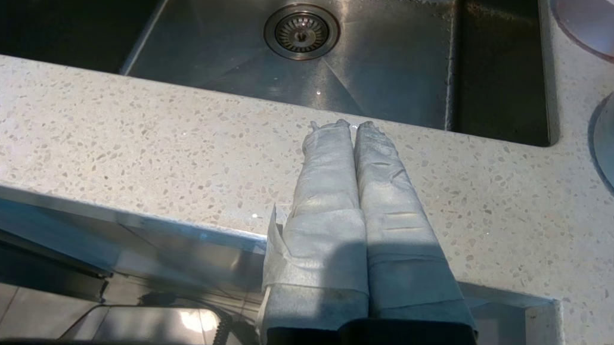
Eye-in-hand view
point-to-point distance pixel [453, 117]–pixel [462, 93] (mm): 31
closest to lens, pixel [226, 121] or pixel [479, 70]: pixel [226, 121]
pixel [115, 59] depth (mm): 513
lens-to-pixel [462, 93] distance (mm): 447
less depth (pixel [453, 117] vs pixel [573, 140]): pixel [573, 140]
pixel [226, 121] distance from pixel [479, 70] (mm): 296
